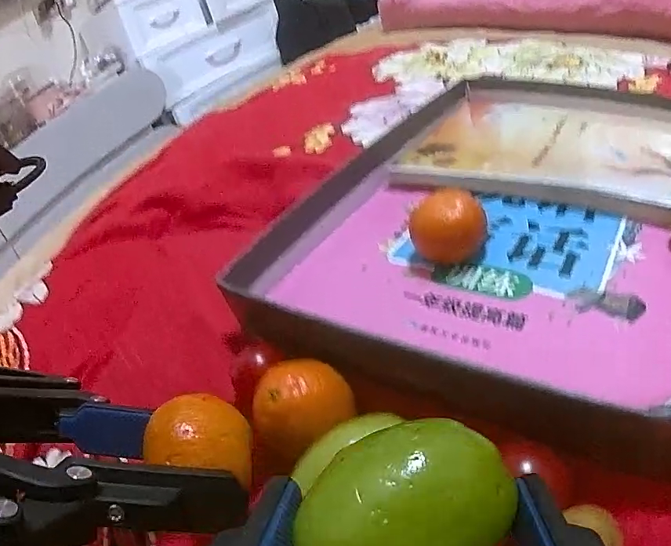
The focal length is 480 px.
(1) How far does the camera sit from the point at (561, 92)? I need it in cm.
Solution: 35.0
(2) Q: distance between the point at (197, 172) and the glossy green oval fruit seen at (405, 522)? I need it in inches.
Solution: 16.7
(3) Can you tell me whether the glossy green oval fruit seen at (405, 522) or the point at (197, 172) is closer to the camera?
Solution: glossy green oval fruit seen at (405, 522)
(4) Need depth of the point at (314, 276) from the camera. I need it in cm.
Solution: 26.8
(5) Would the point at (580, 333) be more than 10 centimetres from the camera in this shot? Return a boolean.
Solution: True
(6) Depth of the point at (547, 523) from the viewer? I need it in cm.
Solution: 8.0
